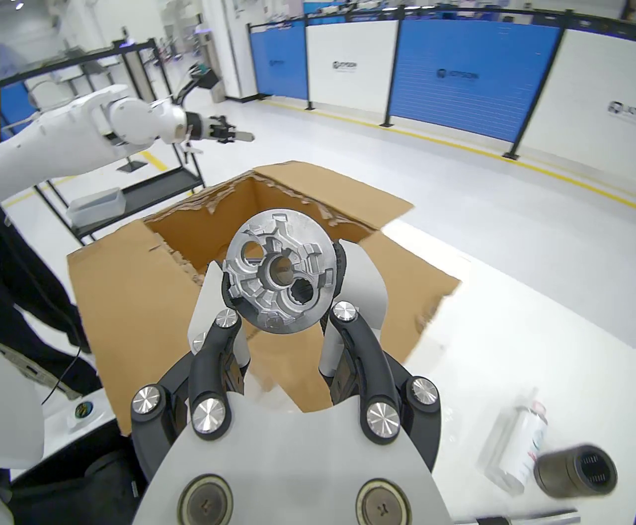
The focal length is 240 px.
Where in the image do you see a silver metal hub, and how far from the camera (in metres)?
(280, 270), 0.114 metres

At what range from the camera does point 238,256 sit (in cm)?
11.4

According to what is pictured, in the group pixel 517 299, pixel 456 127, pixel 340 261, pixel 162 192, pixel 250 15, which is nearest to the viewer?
pixel 340 261

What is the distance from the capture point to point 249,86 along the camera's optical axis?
4371 millimetres

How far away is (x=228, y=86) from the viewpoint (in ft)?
14.376

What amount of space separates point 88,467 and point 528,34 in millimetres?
3488

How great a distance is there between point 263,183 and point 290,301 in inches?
16.42

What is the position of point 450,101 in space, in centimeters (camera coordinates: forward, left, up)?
(231.9, -153.3, 160.8)

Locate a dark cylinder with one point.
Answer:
(577, 470)

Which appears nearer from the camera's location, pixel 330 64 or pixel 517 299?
pixel 517 299

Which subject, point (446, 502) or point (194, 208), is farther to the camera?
point (194, 208)

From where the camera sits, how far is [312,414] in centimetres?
6.0

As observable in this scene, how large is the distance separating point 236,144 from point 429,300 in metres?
3.107

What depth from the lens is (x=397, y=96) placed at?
2.705 m

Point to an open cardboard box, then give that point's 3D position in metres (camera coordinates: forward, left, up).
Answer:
(208,233), at (0.489, 0.194, 0.047)

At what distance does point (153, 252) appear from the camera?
1.071 ft

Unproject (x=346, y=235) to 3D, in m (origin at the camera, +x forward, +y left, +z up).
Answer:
(0.372, -0.065, 0.032)

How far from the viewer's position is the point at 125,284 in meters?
0.286

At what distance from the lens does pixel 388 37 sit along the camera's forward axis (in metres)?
2.455

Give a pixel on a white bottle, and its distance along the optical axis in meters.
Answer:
(516,443), 0.247 meters

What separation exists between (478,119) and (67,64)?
10.097 ft
